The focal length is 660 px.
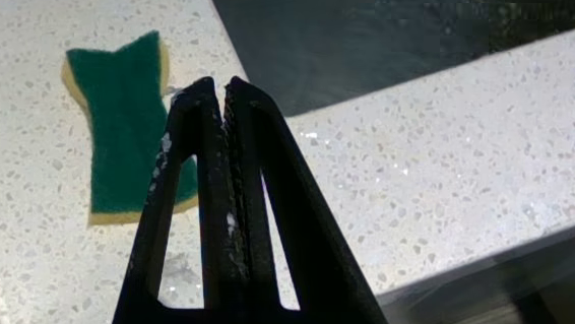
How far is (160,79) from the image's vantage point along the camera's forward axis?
341 mm

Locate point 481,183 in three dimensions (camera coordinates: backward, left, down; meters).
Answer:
(-0.348, -0.093, 0.010)

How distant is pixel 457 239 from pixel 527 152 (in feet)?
0.210

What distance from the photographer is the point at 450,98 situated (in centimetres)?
36.7

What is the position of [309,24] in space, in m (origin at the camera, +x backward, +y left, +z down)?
(-0.664, -0.019, -0.136)

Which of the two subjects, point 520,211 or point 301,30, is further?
point 301,30

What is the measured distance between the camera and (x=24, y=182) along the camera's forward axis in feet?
1.017

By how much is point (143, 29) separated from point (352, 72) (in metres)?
0.324

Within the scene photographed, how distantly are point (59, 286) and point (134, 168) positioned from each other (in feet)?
0.220

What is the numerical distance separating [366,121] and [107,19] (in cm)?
15.0

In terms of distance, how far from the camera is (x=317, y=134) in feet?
1.125

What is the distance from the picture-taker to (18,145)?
317mm

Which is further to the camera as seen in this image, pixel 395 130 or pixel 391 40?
pixel 391 40

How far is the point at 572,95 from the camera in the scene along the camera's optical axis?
381mm

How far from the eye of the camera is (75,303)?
0.292 meters

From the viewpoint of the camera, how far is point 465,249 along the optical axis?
332 mm

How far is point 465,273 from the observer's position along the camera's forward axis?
13.23 inches

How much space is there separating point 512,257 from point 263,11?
1.299 feet

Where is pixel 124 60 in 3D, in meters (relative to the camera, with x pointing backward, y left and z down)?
(-0.344, 0.087, -0.054)

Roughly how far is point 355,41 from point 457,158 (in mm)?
333
